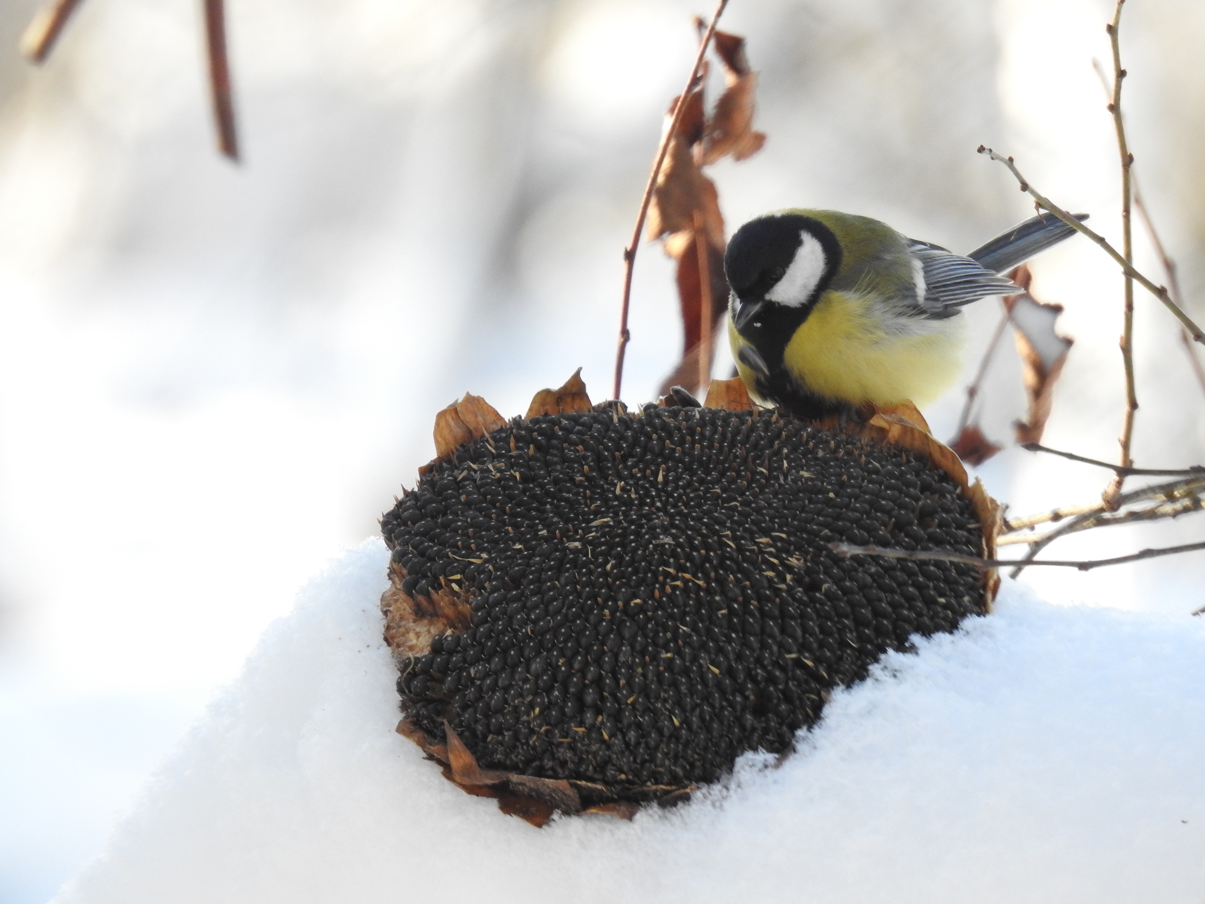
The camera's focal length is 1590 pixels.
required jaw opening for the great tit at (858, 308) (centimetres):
6.1
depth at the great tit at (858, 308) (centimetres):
50.8
